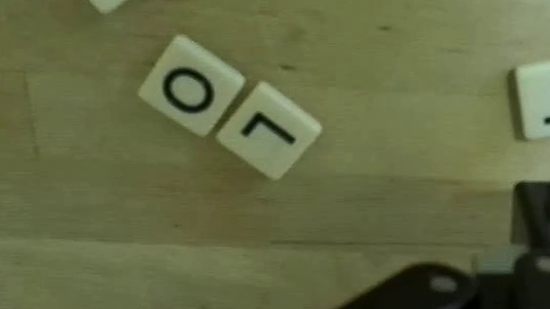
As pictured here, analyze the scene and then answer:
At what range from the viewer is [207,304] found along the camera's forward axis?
214 millimetres

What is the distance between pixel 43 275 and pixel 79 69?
0.062 metres

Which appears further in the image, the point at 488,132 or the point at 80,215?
the point at 80,215

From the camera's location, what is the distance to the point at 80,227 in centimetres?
20.8

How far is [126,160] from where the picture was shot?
0.197 meters

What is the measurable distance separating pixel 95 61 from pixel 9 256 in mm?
63

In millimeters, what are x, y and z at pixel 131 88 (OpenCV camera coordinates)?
(-33, -16, 189)

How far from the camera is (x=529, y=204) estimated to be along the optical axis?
0.480ft

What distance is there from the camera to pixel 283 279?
0.680 feet

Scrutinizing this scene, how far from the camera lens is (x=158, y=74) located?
18.2 centimetres

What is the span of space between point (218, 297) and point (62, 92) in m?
0.067

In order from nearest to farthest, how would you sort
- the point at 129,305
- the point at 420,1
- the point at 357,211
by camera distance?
1. the point at 420,1
2. the point at 357,211
3. the point at 129,305

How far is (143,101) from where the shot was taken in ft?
0.623

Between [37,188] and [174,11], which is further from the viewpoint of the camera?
[37,188]

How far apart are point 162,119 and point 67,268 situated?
0.174ft

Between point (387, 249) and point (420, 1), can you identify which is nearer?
point (420, 1)

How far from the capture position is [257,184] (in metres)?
0.195

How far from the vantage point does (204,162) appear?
19.5 centimetres

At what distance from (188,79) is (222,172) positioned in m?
0.027

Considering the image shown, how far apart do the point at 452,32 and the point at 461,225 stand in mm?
52

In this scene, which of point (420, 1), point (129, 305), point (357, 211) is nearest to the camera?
point (420, 1)

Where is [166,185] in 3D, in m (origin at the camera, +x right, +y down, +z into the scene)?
(-0.027, 0.008, 0.199)

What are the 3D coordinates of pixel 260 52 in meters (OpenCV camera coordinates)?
(-0.003, -0.024, 0.180)
